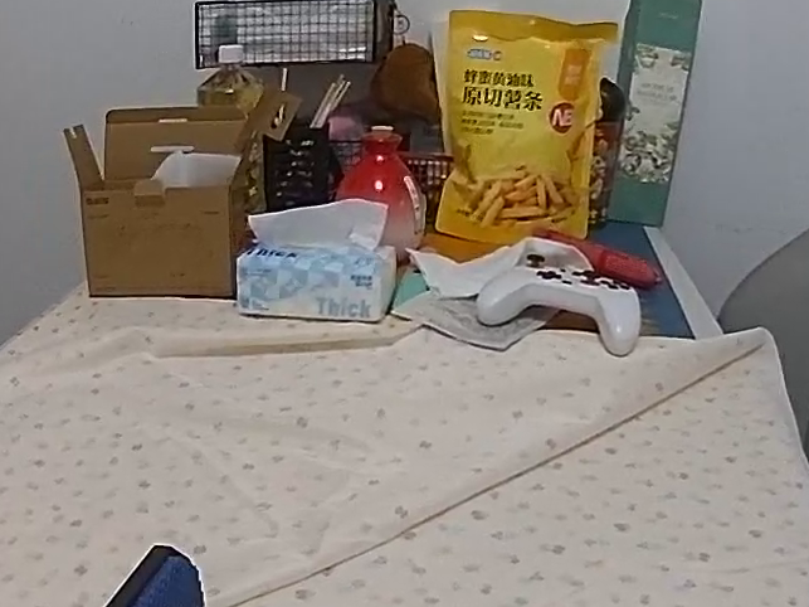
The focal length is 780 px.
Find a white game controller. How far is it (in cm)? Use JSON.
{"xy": [530, 286], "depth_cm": 72.1}
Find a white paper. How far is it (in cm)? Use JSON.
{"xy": [341, 223], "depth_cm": 69.8}
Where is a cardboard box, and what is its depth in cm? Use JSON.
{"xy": [152, 241], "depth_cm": 69.8}
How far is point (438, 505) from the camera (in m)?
0.468
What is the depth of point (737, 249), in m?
1.184
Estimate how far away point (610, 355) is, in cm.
68.8
